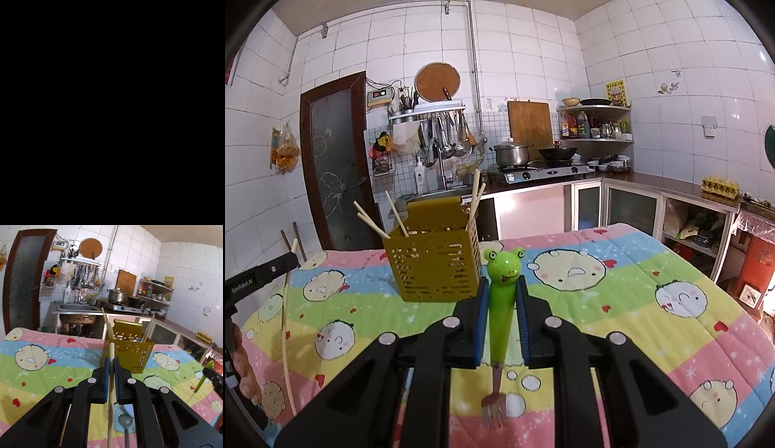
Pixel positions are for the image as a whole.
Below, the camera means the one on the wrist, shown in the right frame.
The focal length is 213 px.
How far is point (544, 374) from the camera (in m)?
0.20
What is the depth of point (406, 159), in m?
1.48
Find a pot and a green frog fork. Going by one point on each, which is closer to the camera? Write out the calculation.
Pot: at (512, 156), depth ≈ 139.1 cm
Green frog fork: at (502, 296), depth ≈ 11.3 cm
Comparison: 11.3 < 139.1
Closer: green frog fork
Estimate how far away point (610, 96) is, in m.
1.69
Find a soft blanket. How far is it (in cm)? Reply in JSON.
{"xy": [620, 310], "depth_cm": 25.9}
